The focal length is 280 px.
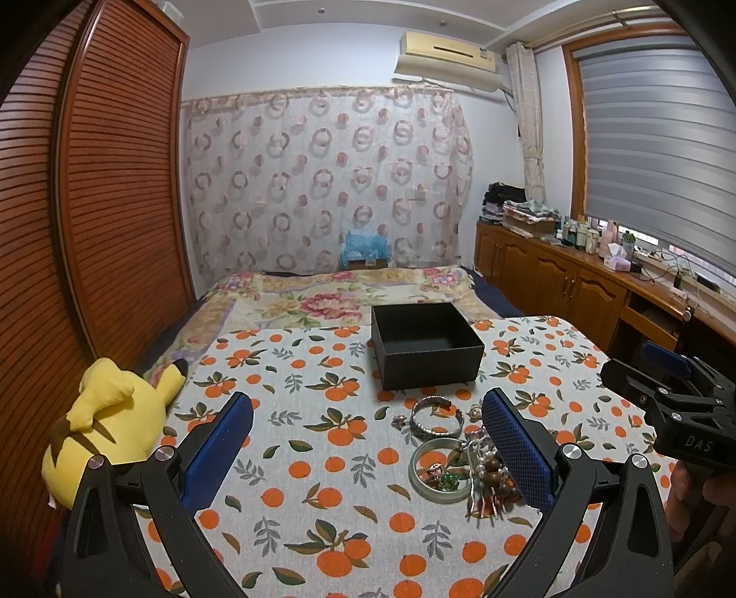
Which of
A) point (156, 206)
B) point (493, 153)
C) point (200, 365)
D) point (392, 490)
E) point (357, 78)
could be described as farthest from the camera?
point (493, 153)

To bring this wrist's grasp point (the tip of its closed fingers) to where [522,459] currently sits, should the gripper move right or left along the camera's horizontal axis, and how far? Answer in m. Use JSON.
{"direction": "right", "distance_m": 0.050}

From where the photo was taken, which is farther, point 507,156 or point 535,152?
point 507,156

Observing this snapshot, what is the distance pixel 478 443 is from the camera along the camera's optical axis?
25.6cm

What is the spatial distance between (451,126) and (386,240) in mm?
1130

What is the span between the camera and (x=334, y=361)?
395 millimetres

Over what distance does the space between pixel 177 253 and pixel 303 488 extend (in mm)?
1263

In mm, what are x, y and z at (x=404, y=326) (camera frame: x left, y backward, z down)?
(-56, -438, 21)

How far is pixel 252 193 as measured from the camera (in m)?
1.899

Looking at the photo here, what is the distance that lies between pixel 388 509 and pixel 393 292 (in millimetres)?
1226

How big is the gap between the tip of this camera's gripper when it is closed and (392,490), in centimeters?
15.5

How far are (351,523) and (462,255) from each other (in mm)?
2454

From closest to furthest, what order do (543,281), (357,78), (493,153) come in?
(543,281)
(357,78)
(493,153)

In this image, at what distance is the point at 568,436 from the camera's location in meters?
0.247

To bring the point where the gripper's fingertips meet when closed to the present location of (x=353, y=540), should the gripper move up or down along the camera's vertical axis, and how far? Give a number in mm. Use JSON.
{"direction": "down", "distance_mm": 148}

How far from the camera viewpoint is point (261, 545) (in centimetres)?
16.0

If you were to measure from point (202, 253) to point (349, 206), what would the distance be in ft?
4.145

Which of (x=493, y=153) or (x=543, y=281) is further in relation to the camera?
(x=493, y=153)

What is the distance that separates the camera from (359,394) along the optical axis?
1.104ft

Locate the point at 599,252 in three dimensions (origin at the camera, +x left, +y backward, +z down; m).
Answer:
(-1.394, -1.255, -0.366)

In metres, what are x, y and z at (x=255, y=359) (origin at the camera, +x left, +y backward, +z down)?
(0.167, -0.395, 0.069)

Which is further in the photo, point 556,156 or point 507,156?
point 507,156

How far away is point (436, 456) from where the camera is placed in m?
0.252

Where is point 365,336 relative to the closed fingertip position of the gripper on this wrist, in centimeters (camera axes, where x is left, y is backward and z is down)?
(0.4, -32.4, 0.4)

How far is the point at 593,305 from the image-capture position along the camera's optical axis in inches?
44.67

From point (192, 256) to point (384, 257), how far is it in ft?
5.216

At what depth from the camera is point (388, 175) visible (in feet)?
6.620
